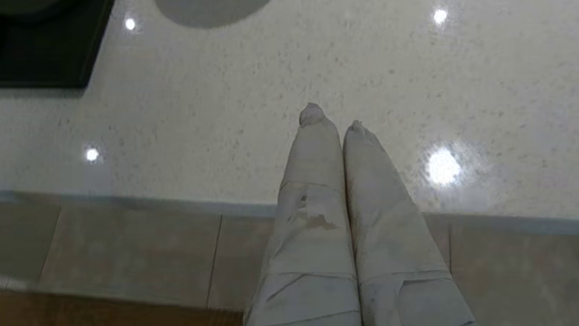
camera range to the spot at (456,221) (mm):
350
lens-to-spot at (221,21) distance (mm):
477
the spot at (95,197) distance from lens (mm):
428
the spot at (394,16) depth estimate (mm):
436
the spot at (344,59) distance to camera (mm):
429
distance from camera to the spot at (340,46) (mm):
436
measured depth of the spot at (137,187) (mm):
422
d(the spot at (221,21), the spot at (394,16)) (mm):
167
